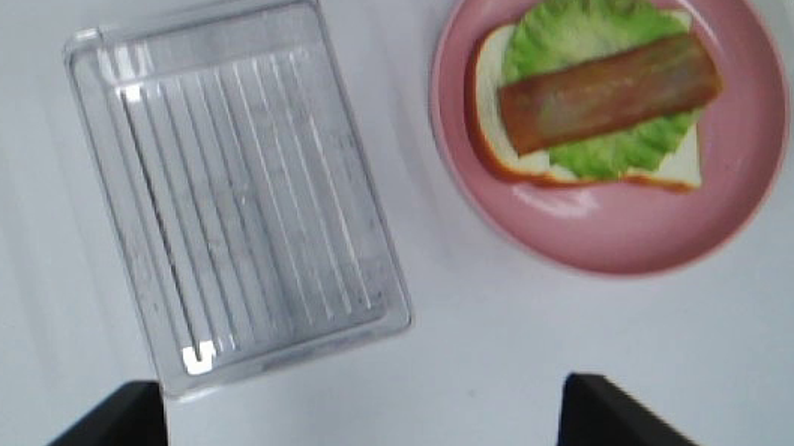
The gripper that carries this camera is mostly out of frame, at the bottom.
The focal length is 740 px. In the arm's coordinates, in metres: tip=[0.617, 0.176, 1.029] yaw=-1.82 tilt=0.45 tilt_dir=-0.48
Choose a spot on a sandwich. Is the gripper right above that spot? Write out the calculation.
Sandwich: at (589, 93)
Spot straight below the gripper: (289, 327)
Gap right in the picture ≈ 0.162 m
Gap up in the picture ≈ 0.133 m
Picture right, in the arm's axes = (cos(yaw), sin(yaw)) = (cos(-1.82), sin(-1.82)) = (-0.247, -0.969)
Picture up, in the arm's axes = (-sin(yaw), cos(yaw)) = (0.969, -0.247)
Move = gap right × picture right + gap up × picture up = 0.162 × (-0.247, -0.969) + 0.133 × (0.969, -0.247) = (0.089, -0.190) m
Target = tip + move = (0.617, 0.176) + (0.089, -0.190) = (0.706, -0.014) m
Distance to move = √(0.089² + (-0.190)²) = 0.210 m
Lined up (within 0.02 m)? 0.210 ≥ 0.02, so no
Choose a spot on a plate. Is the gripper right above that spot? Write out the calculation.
Plate: at (619, 229)
Spot straight below the gripper: (289, 327)
Gap right in the picture ≈ 0.193 m
Gap up in the picture ≈ 0.061 m
Picture right, in the arm's axes = (cos(yaw), sin(yaw)) = (cos(-1.82), sin(-1.82)) = (-0.247, -0.969)
Picture up, in the arm's axes = (-sin(yaw), cos(yaw)) = (0.969, -0.247)
Move = gap right × picture right + gap up × picture up = 0.193 × (-0.247, -0.969) + 0.061 × (0.969, -0.247) = (0.011, -0.202) m
Target = tip + move = (0.617, 0.176) + (0.011, -0.202) = (0.628, -0.026) m
Distance to move = √(0.011² + (-0.202)²) = 0.202 m
Lined up (within 0.02 m)? 0.202 ≥ 0.02, so no
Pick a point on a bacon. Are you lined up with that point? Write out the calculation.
Bacon: at (668, 75)
Spot straight below the gripper: (289, 327)
Gap right in the picture ≈ 0.207 m
Gap up in the picture ≈ 0.146 m
Picture right, in the arm's axes = (cos(yaw), sin(yaw)) = (cos(-1.82), sin(-1.82)) = (-0.247, -0.969)
Picture up, in the arm's axes = (-sin(yaw), cos(yaw)) = (0.969, -0.247)
Move = gap right × picture right + gap up × picture up = 0.207 × (-0.247, -0.969) + 0.146 × (0.969, -0.247) = (0.090, -0.237) m
Target = tip + move = (0.617, 0.176) + (0.090, -0.237) = (0.707, -0.061) m
Distance to move = √(0.090² + (-0.237)²) = 0.254 m
Lined up (within 0.02 m)? 0.254 ≥ 0.02, so no
